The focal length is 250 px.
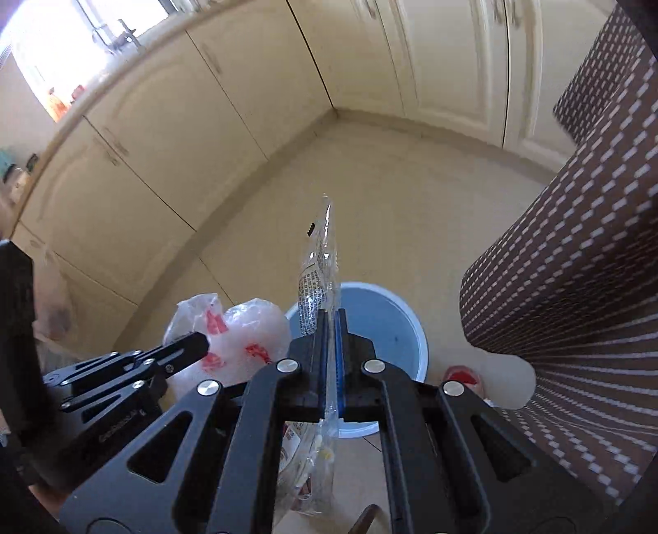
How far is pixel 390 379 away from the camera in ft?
0.23

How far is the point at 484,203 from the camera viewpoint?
69.9cm

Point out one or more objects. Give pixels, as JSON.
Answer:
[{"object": "clear printed wrapper", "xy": [316, 263]}]

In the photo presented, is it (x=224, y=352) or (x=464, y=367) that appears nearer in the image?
(x=224, y=352)

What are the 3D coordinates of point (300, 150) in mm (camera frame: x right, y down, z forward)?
(-142, -482, 1124)

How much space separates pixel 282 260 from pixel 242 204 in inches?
15.02

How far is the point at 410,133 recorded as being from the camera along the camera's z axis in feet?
3.17

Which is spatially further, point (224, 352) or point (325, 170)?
point (325, 170)

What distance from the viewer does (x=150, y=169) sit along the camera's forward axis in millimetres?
673

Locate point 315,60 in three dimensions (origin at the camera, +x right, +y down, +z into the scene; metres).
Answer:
(-0.069, -0.865, 0.901)

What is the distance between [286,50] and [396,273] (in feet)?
3.16

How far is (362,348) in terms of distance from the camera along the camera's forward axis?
0.09 metres

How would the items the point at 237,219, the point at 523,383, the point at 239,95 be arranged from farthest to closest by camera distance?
the point at 237,219 → the point at 239,95 → the point at 523,383

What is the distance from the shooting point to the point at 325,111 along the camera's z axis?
110.0cm

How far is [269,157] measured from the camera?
3.350 feet

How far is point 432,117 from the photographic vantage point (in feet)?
2.61

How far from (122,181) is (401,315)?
90.6 centimetres

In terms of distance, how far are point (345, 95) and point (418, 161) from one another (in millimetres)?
476
